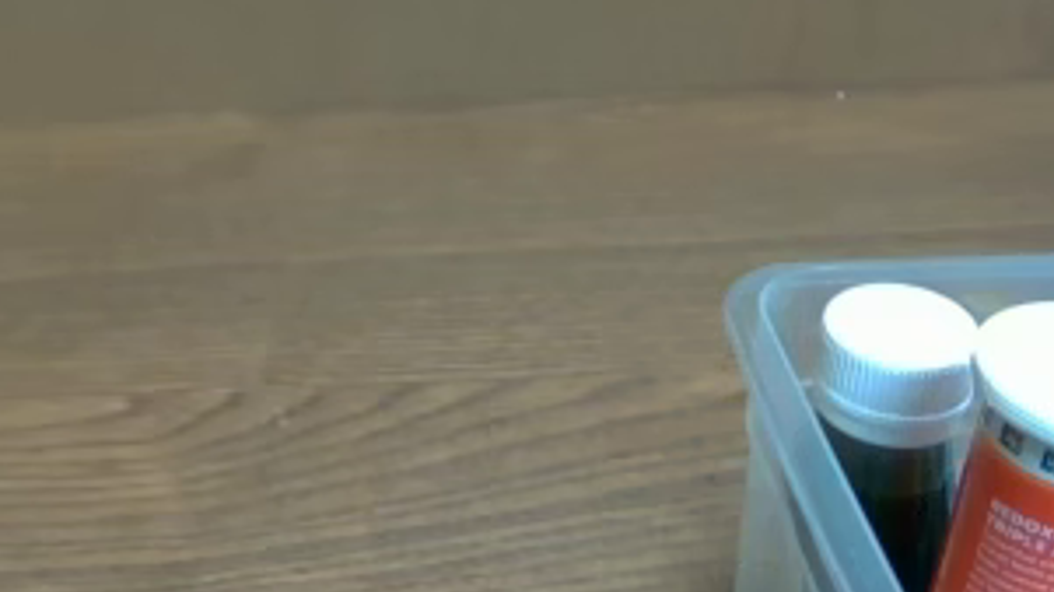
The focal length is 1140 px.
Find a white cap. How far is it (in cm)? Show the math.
Pixel: (894, 331)
Edge pixels: (888, 442), (905, 285)
Size in pixels = sqrt((905 - 888)^2 + (442 - 285)^2) = 158 px
True size ≈ 3.3 cm
Distance from the camera = focal length * true size / size in pixels = 1140 * 3.3 / 158 = 23.8 cm
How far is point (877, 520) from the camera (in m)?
0.229
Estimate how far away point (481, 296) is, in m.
0.453
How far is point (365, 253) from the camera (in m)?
0.484
